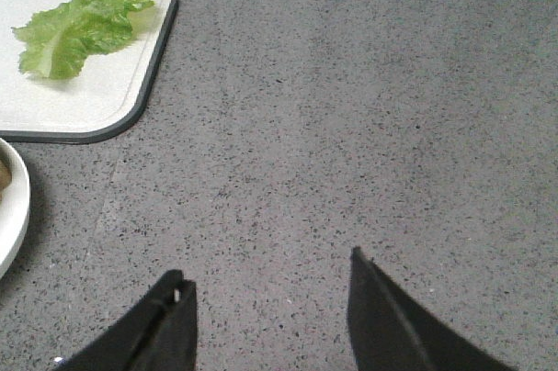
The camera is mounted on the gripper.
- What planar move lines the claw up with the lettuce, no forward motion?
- 16.3 cm to the left, 5.3 cm up
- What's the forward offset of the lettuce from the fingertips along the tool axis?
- 34.6 cm
